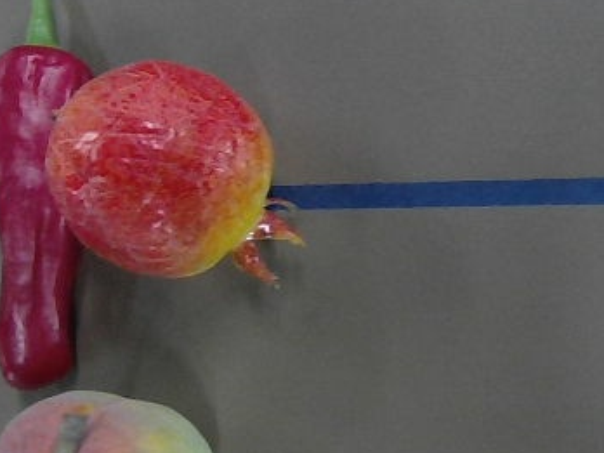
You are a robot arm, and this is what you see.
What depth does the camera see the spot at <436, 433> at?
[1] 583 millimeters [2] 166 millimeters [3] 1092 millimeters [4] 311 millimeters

4

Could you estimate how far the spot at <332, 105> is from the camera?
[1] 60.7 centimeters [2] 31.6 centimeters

2

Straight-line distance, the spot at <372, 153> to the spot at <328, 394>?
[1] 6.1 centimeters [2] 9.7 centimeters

2

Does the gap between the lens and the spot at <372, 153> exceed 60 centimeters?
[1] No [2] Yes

1

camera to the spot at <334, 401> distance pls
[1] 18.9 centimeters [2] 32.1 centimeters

2

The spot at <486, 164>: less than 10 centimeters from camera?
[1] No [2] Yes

1

